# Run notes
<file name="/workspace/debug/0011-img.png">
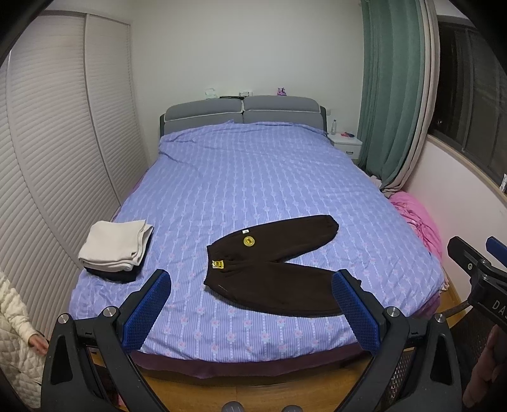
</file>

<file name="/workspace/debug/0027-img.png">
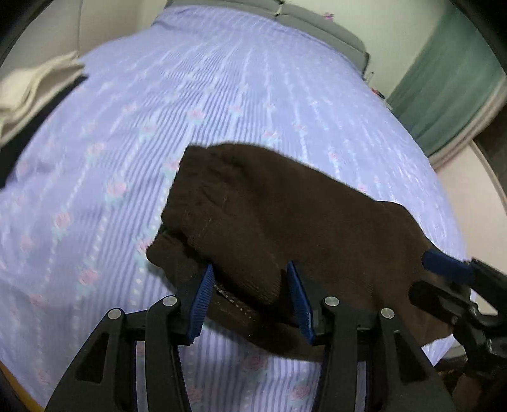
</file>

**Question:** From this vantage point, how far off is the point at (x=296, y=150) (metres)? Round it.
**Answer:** 0.25

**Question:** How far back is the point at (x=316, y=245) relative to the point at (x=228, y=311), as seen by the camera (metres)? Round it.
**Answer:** 0.03

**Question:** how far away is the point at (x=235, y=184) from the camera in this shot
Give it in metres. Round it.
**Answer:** 0.15

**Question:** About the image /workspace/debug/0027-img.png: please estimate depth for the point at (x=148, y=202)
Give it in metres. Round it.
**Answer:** 0.17

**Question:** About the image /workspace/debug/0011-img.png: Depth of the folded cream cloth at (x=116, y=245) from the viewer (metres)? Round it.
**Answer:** 0.64

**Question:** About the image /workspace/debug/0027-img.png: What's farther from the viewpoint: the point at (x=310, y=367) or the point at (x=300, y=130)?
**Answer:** point at (x=300, y=130)

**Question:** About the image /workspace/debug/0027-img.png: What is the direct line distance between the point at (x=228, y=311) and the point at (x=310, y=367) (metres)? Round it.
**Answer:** 0.10

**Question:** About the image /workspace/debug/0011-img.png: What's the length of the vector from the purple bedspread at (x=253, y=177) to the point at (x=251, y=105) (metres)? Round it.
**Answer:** 1.20

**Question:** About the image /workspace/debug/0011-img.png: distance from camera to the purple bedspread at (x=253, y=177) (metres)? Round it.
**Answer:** 1.15

